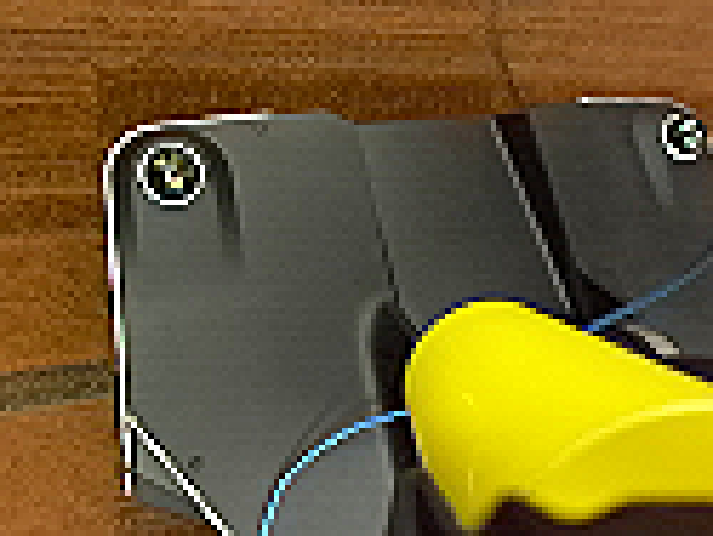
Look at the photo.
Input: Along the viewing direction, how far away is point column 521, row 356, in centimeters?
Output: Somewhere near 15.0 centimeters.
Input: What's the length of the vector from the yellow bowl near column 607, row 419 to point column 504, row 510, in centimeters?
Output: Roughly 4.6 centimeters.
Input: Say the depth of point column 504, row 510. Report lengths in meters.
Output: It's 0.091 meters away.
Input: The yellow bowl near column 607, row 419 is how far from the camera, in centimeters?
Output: The yellow bowl near column 607, row 419 sits about 12.3 centimeters away.
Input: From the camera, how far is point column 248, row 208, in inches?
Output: Looks like 17.3 inches.
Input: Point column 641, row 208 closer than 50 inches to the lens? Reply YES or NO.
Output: YES
